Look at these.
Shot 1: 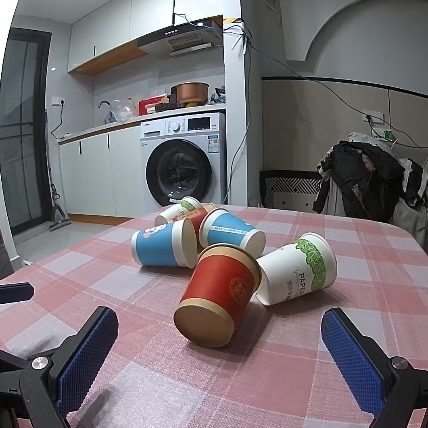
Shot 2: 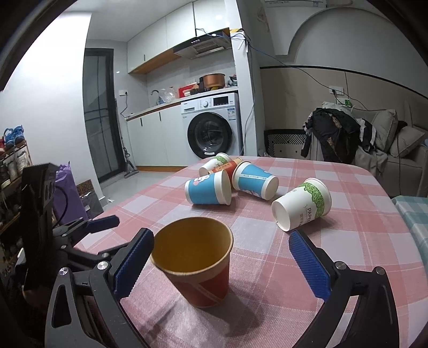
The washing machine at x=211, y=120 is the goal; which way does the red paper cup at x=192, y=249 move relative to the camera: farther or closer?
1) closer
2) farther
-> 2
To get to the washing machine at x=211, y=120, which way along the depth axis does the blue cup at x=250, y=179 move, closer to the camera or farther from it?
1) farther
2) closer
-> 1
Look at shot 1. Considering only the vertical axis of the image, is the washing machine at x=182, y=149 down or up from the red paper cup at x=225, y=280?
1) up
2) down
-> 1
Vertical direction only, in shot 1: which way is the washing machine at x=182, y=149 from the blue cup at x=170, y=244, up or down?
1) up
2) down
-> 1
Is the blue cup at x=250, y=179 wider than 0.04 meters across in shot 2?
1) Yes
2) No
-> 1
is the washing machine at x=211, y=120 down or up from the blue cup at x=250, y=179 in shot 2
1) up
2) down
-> 1
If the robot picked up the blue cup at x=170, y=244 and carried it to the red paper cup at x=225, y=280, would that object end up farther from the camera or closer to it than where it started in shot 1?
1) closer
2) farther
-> 1
